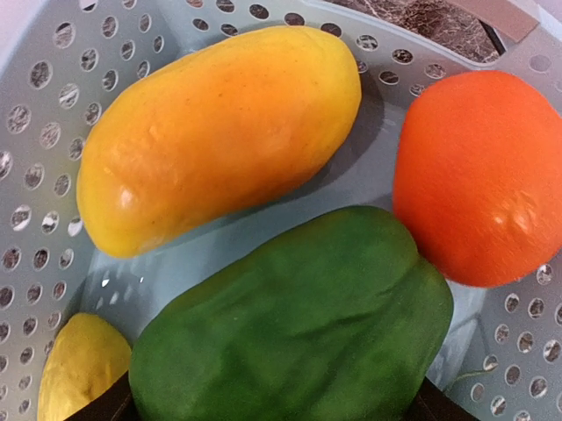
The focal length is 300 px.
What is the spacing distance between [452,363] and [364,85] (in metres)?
0.139

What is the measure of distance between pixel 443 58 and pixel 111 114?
0.393 feet

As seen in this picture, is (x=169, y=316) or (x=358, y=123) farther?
(x=358, y=123)

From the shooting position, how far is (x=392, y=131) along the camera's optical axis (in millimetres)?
132

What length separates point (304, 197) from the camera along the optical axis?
128 mm

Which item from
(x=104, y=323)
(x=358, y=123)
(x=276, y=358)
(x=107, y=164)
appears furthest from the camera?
(x=358, y=123)

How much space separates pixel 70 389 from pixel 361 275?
111mm

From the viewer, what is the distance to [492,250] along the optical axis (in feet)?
0.226

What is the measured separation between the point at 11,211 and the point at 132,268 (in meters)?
0.063

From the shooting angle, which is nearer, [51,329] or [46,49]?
[46,49]

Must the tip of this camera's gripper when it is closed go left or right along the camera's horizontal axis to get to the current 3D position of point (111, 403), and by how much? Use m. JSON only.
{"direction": "left", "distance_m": 0.040}

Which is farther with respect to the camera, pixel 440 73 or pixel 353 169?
pixel 353 169

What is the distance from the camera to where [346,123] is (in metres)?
0.098

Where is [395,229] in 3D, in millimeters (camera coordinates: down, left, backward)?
(5, -33, -76)

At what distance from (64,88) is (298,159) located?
0.270 feet

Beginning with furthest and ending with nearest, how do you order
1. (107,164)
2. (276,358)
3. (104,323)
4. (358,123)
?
(358,123), (104,323), (107,164), (276,358)

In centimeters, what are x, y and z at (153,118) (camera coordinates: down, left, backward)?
(-2.8, 3.6, -8.4)

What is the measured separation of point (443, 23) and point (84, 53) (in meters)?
0.200

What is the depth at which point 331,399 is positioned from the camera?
0.172 feet

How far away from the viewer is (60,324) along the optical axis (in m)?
0.107

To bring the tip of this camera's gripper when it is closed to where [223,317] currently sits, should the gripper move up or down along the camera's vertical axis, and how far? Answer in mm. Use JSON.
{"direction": "up", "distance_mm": 30}

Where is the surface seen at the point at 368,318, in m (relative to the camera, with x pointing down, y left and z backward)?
(0.023, -0.021, -0.060)

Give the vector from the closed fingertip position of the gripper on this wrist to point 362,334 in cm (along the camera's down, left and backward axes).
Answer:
(-2.6, -1.9, 3.5)

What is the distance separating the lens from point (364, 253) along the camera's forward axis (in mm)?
67

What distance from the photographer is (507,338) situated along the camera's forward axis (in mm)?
94

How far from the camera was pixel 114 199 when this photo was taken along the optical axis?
8.7 centimetres

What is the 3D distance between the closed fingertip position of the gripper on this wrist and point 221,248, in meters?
0.053
